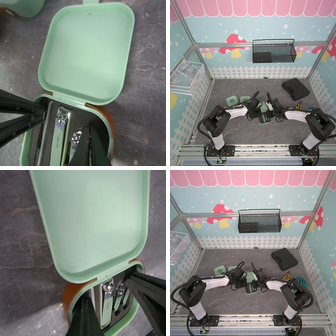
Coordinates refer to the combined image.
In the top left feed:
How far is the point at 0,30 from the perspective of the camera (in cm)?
19.7

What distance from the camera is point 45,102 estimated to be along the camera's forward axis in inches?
5.01

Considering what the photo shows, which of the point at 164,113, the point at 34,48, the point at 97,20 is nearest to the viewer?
the point at 164,113

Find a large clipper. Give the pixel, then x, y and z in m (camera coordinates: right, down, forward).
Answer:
(60, 133), at (-0.025, 0.055, 0.112)

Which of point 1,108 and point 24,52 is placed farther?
point 24,52

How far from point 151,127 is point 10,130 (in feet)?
0.469

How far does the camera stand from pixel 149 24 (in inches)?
3.66

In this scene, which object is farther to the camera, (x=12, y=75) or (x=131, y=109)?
(x=12, y=75)

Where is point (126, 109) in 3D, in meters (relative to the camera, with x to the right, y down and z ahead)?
(0.048, 0.027, 0.099)

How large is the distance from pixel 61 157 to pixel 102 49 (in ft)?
0.425

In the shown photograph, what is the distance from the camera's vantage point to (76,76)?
11.4 cm

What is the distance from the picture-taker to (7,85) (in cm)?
17.9

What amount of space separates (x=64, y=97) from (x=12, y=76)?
0.125m

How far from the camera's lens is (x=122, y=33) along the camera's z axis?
10.0 cm

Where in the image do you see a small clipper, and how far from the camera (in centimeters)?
(75, 137), 7.9 centimeters

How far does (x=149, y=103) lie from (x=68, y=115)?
8.8cm

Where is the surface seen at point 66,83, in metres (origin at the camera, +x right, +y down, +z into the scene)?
(-0.021, 0.000, 0.119)

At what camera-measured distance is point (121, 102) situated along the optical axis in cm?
10.1

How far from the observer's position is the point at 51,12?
14.5 centimetres
